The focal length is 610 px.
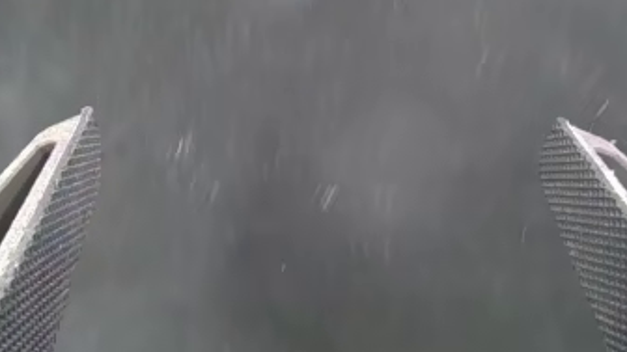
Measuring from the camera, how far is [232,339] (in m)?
0.177

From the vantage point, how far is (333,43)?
0.223 metres

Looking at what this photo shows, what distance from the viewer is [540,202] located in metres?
0.215

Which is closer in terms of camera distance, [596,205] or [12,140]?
[596,205]

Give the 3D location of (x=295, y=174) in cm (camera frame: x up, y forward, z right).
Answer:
(0.1, 20.1, -0.6)

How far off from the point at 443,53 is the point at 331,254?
9.2 centimetres

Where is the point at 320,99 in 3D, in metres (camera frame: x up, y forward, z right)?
(0.027, 0.213, 0.002)

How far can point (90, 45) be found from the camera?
0.669 ft

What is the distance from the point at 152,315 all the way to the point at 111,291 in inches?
0.55

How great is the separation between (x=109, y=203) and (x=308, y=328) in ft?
0.236

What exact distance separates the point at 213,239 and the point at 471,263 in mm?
84

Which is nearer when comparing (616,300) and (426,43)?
(616,300)

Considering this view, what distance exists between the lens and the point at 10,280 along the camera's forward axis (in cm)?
8.6

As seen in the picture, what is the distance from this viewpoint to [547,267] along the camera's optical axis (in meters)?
0.206

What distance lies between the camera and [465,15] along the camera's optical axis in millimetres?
241

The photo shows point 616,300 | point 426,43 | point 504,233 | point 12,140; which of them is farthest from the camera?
point 426,43

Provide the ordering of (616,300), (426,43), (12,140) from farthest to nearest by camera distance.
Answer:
(426,43) → (12,140) → (616,300)

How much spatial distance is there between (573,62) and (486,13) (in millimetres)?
39

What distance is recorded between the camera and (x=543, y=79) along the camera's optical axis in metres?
0.236

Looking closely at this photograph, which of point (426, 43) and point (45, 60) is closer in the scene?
point (45, 60)

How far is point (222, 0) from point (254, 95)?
0.041 metres

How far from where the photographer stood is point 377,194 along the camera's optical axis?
20.4 centimetres

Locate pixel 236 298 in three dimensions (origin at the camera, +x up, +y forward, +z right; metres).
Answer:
(-0.037, 0.182, -0.023)
